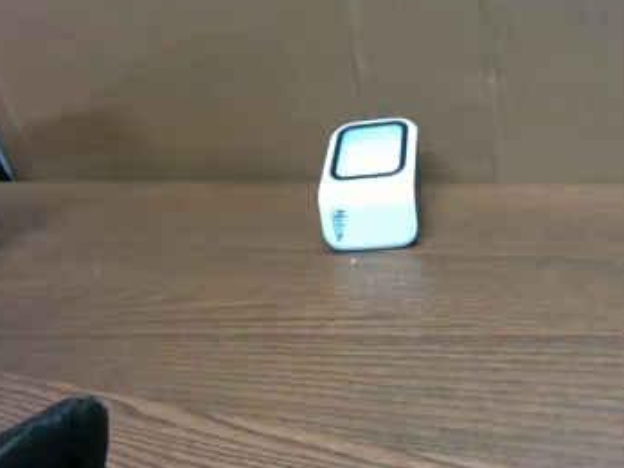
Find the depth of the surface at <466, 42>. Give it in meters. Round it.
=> Roughly 0.57 meters from the viewpoint.
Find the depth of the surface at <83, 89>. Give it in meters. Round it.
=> Roughly 0.87 meters from the viewpoint.
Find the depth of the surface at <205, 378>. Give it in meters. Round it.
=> Roughly 0.43 meters from the viewpoint.
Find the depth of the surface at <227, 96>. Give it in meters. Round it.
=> Roughly 0.75 meters from the viewpoint.
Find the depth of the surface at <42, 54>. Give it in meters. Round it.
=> Roughly 0.88 meters from the viewpoint.
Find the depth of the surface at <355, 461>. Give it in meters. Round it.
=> Roughly 0.33 meters from the viewpoint.
